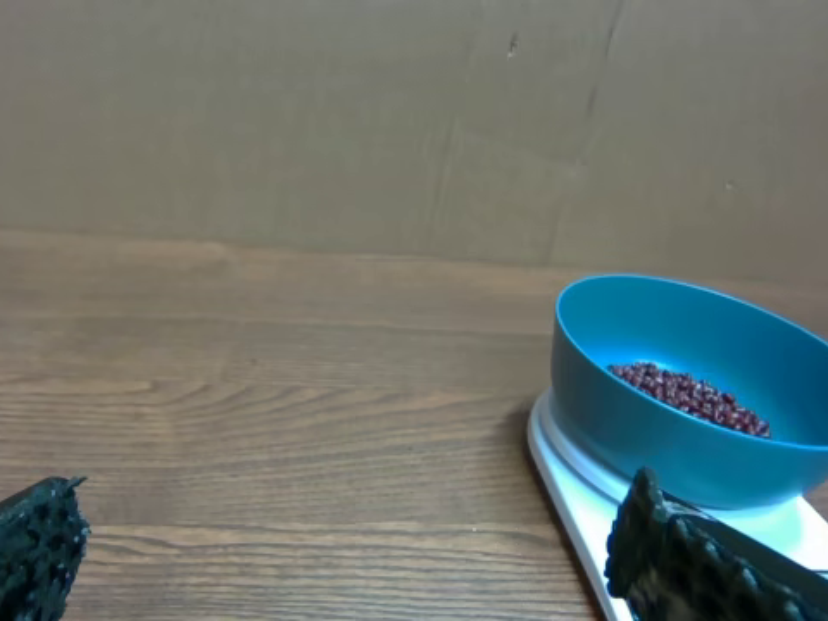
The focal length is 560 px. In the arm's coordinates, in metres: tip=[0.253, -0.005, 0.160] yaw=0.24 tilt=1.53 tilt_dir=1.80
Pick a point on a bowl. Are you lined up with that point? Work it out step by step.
Bowl: pixel (718, 439)
Where the gripper would land if lowered straight down: below the picture
Error right in the picture ~ 0.173 m
Error up in the picture ~ 0.123 m
Picture right, in the arm's axes = (cos(yaw), sin(yaw)) = (cos(0.24), sin(0.24)) = (0.971, 0.238)
Picture up, in the arm's axes = (-sin(yaw), cos(yaw)) = (-0.238, 0.971)
Move = error right * picture right + error up * picture up = 0.173 * (0.971, 0.238) + 0.123 * (-0.238, 0.971) = (0.139, 0.161) m
Target = tip + move = (0.253, -0.005) + (0.139, 0.161) = (0.392, 0.156) m
Distance to move = sqrt(0.139**2 + 0.161**2) = 0.213 m
Lined up (within 0.02 m)? 0.213 >= 0.02, so no
